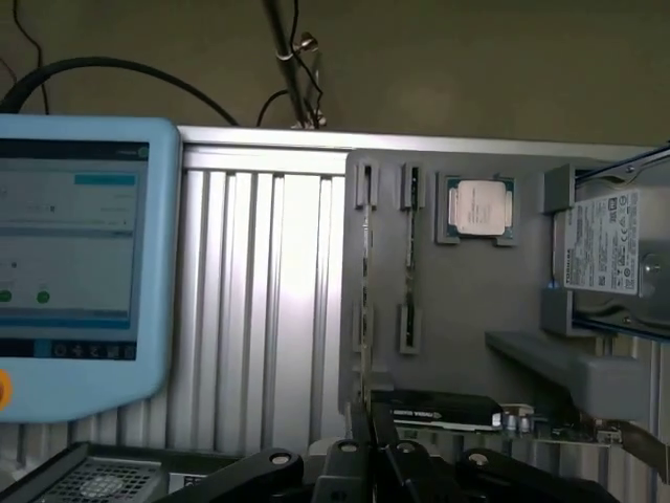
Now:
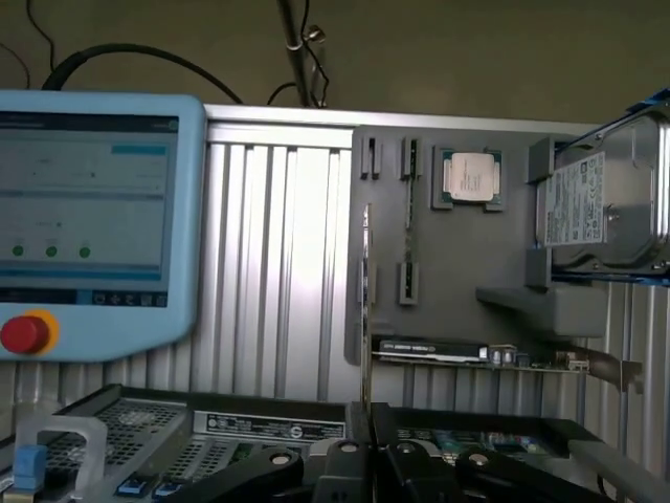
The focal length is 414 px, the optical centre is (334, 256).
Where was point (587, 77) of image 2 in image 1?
[592, 81]
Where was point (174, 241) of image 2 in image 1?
[144, 285]
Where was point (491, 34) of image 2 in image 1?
[493, 37]
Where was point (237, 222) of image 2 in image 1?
[217, 258]
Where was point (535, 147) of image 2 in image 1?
[552, 173]
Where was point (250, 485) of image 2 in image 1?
on the gripper
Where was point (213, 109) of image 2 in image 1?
[189, 131]
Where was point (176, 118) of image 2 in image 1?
[146, 145]
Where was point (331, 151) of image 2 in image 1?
[322, 178]
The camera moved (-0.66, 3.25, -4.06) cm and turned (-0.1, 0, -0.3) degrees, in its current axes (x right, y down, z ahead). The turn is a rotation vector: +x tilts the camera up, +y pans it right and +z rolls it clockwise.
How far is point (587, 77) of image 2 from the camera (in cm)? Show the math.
In image 1: (592, 81)
Lens distortion: small
Without the rotation = (592, 81) rotated by (0.1, 0, 0.3) degrees = (593, 82)
Parallax in x = 593 − 587 = 6 px, too small to triangulate
Depth ≈ 126.7 cm
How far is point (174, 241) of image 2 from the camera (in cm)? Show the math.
In image 1: (144, 285)
Lens distortion: small
Without the rotation = (144, 285) rotated by (0.1, 0, 0.3) degrees = (144, 283)
Parallax in y = 283 − 241 = 42 px
Pixels from centre = 283 − 256 = 27 px
Depth = (focal length × move down − pixels from centre × move ahead) ÷ parallax = (414 × 3.25 − 27 × (-4.06)) ÷ 42 = (1345.5 − (-109.62)) ÷ 42 = 1455.12 ÷ 42 = 34.6 cm
